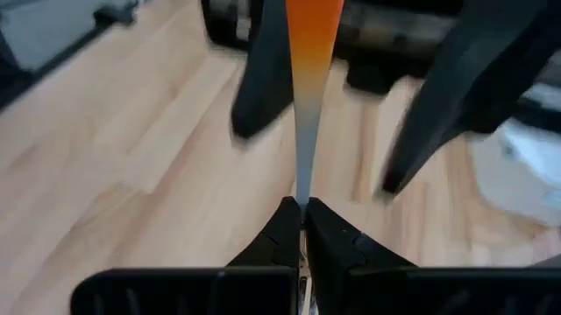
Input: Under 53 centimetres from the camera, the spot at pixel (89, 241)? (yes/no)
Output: Yes
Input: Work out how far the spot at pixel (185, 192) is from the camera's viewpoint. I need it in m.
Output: I'd estimate 0.308 metres.
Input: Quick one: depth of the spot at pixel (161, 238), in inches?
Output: Somewhere near 10.9 inches.
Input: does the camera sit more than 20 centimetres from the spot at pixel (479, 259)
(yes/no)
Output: Yes
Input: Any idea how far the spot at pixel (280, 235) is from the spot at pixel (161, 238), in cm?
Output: Close to 24.1 centimetres.
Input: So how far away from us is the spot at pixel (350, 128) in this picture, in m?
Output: Looks like 0.418 metres.
